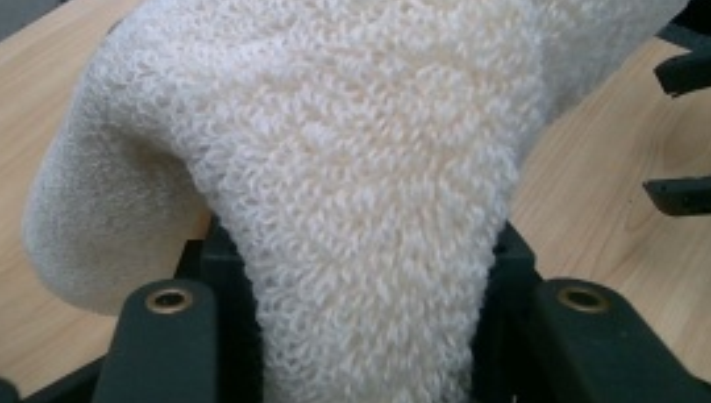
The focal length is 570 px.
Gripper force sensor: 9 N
Operator: Estimate the camera's range to the towel at (x=385, y=125). Measure in mm.
Robot: About 77 mm.
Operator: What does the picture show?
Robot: A cream-white looped cloth is held between dark gripper fingers above a light wood-grain surface.
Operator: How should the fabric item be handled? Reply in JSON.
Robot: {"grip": "gentle but firm pinch", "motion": "slow and smooth", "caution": "avoid snagging the loops"}
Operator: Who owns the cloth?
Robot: Can't tell from the photo.
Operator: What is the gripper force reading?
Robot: The gripper force sensor reads 9 N.
